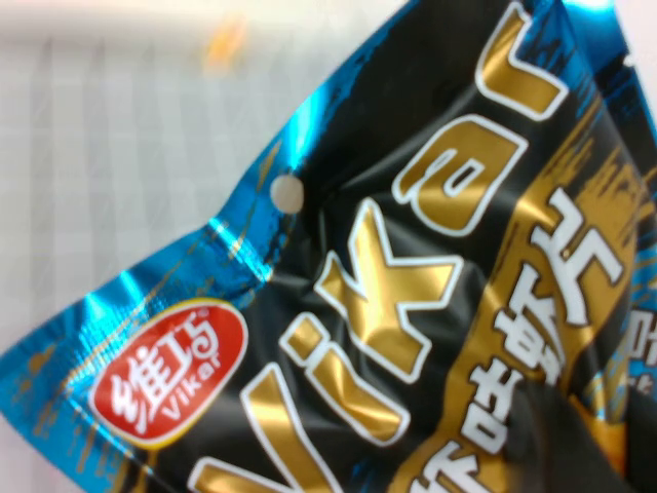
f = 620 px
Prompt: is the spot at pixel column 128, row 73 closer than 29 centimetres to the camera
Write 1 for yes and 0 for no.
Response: 0

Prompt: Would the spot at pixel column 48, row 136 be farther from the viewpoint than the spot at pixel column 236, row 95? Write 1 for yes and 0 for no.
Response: 0

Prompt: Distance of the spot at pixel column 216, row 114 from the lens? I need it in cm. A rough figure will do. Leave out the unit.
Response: 55

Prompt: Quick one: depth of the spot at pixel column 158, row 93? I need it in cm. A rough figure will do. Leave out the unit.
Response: 52

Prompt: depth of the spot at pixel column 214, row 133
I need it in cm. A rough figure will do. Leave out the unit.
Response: 54

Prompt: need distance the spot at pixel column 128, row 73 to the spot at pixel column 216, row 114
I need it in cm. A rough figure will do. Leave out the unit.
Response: 8

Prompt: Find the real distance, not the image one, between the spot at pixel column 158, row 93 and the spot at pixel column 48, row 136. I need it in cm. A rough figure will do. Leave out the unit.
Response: 9

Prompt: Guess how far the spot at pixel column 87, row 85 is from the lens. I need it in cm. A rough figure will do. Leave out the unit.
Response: 50

